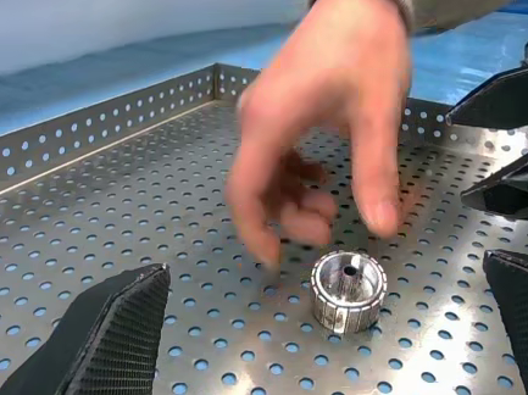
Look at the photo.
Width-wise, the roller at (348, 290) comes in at 1.4 inches.
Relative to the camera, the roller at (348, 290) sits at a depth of 9.4 inches.
